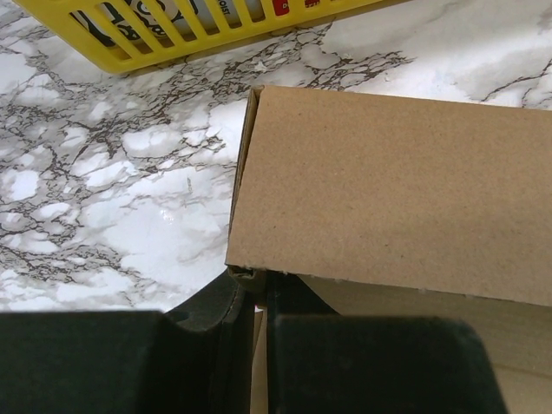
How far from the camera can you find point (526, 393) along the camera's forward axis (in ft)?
0.47

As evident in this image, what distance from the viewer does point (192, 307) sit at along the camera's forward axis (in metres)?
0.08

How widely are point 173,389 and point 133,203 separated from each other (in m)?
0.18

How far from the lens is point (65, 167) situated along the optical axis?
220mm

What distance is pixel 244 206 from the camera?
89 mm

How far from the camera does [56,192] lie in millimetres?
216

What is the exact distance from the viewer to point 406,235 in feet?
0.27

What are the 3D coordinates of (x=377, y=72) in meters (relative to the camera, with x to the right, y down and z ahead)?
(0.061, -0.080, 0.203)

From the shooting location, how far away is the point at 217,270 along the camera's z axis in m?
0.18

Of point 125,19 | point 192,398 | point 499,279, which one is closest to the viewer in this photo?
point 192,398

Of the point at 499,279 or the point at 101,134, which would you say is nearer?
the point at 499,279

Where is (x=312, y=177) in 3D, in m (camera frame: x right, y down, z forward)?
(0.010, -0.008, 0.090)

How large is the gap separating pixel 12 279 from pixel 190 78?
16.5 centimetres

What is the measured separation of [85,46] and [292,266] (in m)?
0.19

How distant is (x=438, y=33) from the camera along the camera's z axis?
8.01 inches

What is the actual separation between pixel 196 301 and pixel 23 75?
0.27 m

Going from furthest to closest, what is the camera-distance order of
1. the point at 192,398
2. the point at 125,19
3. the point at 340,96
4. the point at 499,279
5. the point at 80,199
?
1. the point at 80,199
2. the point at 125,19
3. the point at 340,96
4. the point at 499,279
5. the point at 192,398

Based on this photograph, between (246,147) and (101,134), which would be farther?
(101,134)

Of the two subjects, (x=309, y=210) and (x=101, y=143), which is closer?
(x=309, y=210)

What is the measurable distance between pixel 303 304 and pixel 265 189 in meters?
0.03

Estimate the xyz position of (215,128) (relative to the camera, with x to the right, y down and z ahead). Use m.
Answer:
(-0.037, -0.048, 0.210)

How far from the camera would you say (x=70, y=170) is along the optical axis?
0.22m
